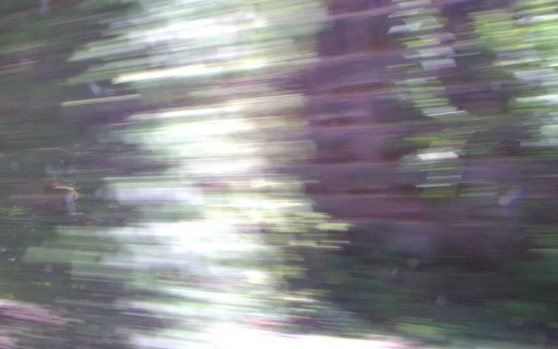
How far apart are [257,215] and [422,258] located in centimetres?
550

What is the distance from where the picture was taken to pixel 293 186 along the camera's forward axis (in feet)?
27.3

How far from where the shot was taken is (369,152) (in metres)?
8.00

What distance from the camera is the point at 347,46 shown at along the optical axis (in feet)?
26.3

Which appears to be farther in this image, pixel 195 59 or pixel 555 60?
pixel 555 60

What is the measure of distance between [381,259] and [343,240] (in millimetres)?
661

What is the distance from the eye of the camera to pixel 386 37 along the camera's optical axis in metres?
7.85

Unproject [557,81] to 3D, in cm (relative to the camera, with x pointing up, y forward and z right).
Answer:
(72, 567, 220)

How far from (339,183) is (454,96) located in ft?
5.26

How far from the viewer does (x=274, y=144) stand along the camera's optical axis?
2244 millimetres

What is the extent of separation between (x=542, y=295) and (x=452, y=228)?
0.96 metres

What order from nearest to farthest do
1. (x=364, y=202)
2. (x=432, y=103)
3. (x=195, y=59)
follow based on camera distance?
(x=195, y=59), (x=432, y=103), (x=364, y=202)

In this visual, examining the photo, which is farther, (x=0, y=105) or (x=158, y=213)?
(x=0, y=105)

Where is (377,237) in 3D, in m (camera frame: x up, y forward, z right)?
(-0.73, 7.93, 1.14)

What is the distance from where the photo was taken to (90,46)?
1989mm

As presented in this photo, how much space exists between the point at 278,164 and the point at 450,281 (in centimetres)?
559

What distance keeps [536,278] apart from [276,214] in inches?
170

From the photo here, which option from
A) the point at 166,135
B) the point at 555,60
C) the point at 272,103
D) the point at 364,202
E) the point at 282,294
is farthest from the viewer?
the point at 364,202

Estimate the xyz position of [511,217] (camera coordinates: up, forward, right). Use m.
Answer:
(-0.40, 6.47, 2.14)

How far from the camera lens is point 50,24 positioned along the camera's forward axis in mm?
2255

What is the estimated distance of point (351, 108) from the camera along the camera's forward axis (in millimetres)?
7999

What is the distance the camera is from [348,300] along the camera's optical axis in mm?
6649

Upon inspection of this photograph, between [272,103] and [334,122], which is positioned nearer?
[272,103]
